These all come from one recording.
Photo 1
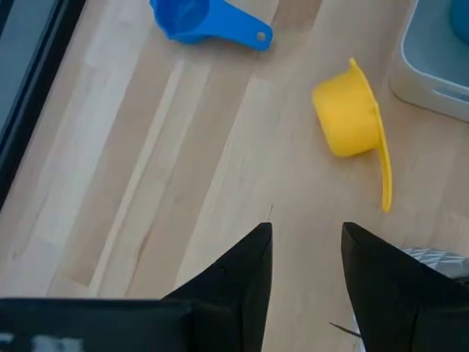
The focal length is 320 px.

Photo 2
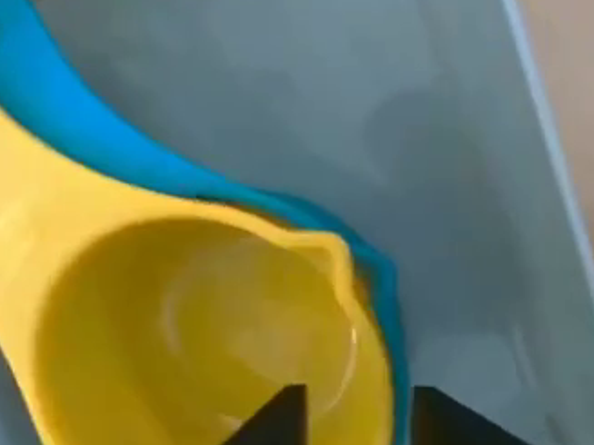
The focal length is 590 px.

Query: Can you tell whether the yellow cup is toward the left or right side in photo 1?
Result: Right.
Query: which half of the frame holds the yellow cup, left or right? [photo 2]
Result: Left.
